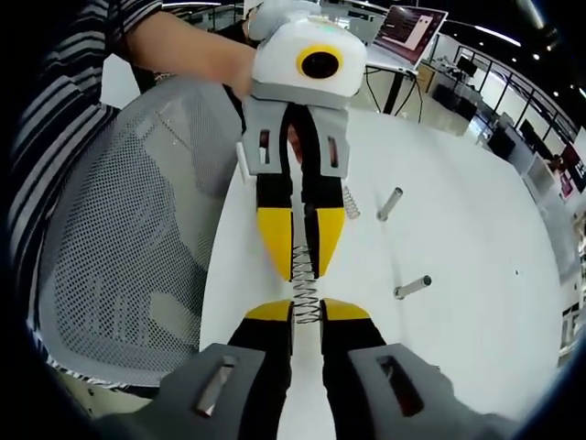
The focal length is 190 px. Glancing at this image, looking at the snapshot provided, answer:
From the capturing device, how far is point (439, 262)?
0.221 meters

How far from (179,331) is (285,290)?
13.6 centimetres

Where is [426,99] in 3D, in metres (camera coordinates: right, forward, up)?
(2.773, 3.014, 2.575)

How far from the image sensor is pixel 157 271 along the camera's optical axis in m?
0.167

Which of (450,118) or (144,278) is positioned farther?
(450,118)

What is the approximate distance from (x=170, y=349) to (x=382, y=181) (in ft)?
1.242

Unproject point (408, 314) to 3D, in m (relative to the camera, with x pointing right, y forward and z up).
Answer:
(0.129, 0.182, -0.117)

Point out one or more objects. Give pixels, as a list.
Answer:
- mesh chair (129, 238)

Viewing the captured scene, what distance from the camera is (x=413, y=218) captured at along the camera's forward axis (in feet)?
0.858

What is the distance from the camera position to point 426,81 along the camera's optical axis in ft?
9.623

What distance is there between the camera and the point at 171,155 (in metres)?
0.204

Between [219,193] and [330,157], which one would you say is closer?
[330,157]

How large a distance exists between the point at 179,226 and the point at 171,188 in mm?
50

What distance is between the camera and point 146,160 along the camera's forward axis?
0.167 m

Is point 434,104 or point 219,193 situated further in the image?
point 434,104

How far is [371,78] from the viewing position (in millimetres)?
2657

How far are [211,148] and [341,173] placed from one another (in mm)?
235

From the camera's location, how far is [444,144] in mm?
426
